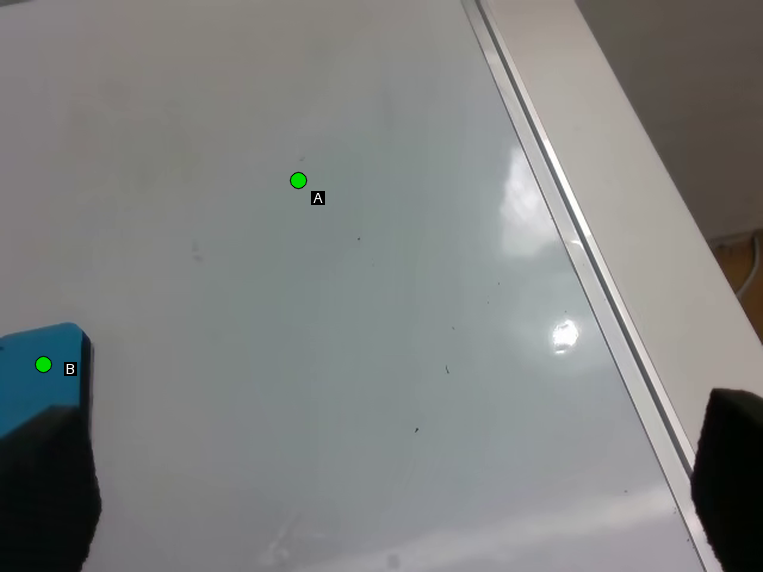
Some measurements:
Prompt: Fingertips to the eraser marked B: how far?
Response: about 0.329 meters

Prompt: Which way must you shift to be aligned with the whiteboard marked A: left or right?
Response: left

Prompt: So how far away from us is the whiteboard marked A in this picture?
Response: about 0.464 meters

